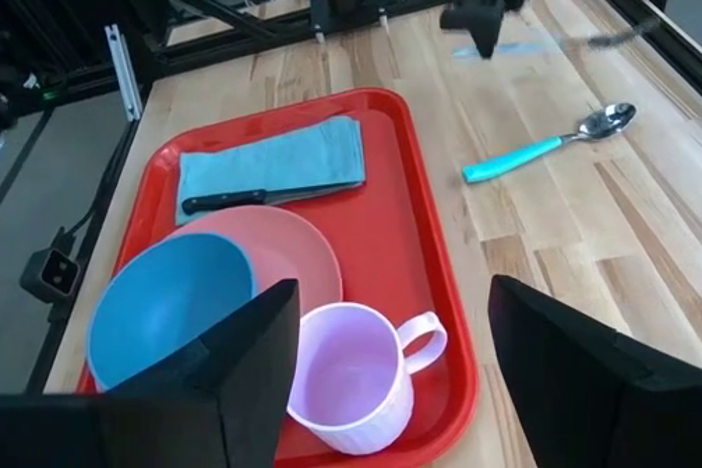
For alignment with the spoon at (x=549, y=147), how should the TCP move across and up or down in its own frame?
You'd move 7.8 inches to the right and 1.7 inches down.
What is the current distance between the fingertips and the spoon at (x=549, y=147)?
The gap is 17.0 inches.
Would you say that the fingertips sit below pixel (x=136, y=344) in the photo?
No.
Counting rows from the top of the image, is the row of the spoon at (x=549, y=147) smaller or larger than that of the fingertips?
The row number is smaller for the spoon at (x=549, y=147).
